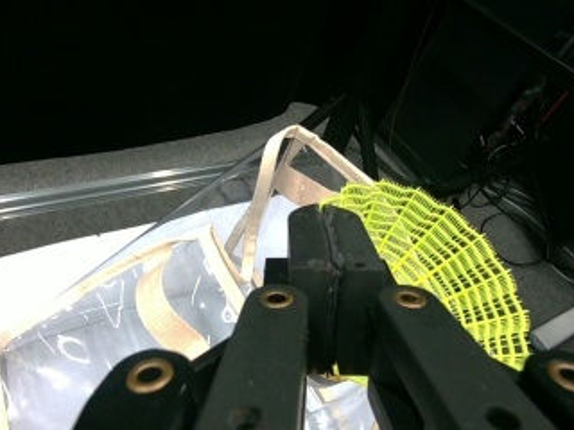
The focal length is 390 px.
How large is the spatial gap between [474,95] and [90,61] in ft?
4.005

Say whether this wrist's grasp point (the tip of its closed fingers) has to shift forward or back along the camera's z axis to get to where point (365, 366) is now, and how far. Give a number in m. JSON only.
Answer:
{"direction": "back", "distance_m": 0.028}

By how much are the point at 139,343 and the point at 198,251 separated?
4.79 inches

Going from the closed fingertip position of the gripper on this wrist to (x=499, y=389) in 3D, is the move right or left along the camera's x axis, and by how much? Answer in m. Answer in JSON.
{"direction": "right", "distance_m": 0.019}

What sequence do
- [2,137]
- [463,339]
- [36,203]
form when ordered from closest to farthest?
[463,339], [2,137], [36,203]

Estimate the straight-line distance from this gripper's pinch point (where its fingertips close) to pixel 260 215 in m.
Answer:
0.207

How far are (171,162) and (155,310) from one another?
47.20 inches

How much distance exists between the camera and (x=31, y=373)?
1.039 ft

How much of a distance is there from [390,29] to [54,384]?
124.1 cm

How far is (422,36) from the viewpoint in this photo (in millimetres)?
1253

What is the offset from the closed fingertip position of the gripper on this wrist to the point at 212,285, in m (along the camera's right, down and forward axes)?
(-0.067, 0.049, 0.193)

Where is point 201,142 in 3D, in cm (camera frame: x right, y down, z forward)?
(-32.3, -27.6, 148.5)

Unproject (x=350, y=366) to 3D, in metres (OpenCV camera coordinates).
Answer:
(0.014, 0.033, 0.084)

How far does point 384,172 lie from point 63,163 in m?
1.209

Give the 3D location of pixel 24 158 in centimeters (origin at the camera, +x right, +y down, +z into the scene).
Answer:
(-78.4, -16.9, 115.8)

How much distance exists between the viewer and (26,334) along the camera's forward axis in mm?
306

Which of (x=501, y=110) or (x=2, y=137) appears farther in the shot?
(x=501, y=110)

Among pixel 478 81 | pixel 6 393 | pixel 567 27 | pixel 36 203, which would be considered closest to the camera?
pixel 6 393

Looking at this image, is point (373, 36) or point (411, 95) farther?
point (411, 95)

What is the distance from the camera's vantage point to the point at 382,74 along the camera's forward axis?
136.5cm

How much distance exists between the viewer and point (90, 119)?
1.162 m

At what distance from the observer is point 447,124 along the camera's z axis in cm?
146.7

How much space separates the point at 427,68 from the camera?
142.0cm

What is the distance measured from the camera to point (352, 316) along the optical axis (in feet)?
0.271

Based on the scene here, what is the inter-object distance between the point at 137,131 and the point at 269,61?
0.504m

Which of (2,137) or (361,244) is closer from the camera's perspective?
(361,244)

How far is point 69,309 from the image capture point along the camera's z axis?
1.025ft
